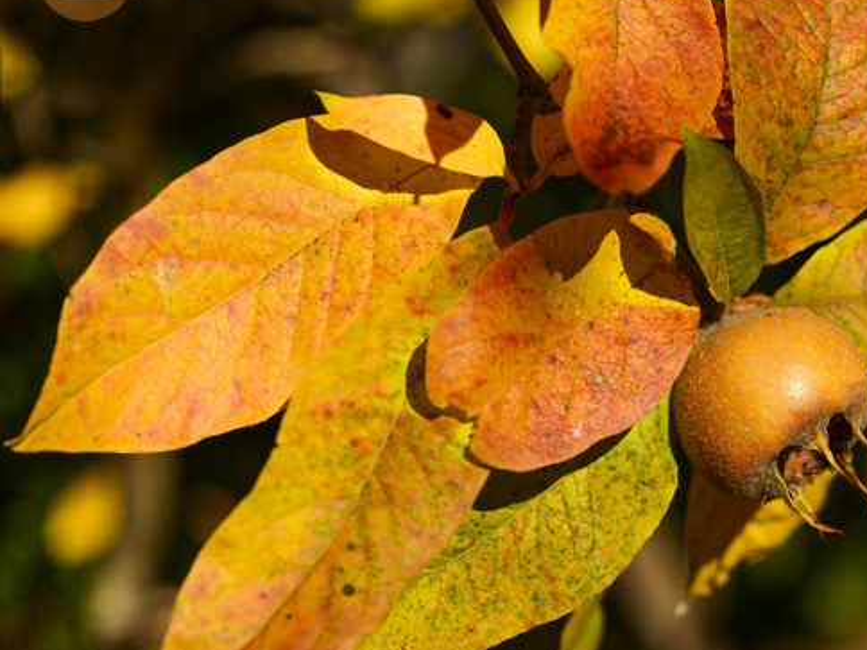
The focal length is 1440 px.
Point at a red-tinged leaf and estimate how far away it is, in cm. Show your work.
Pixel: (242, 278)
Endpoints: (20, 450), (464, 113)
Apparent size = √((464 - 20)² + (450 - 113)²) = 557 px
Actual size ≈ 8.9 cm
Distance from the camera = focal length · actual size / apparent size = 1440 · 8.9 / 557 = 23.0 cm
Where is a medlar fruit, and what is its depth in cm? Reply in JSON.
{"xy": [774, 405], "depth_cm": 22.8}
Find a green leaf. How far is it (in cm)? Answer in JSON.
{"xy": [523, 557], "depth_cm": 23.4}
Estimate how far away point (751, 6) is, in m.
0.226
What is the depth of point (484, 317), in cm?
21.6
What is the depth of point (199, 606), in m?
0.209
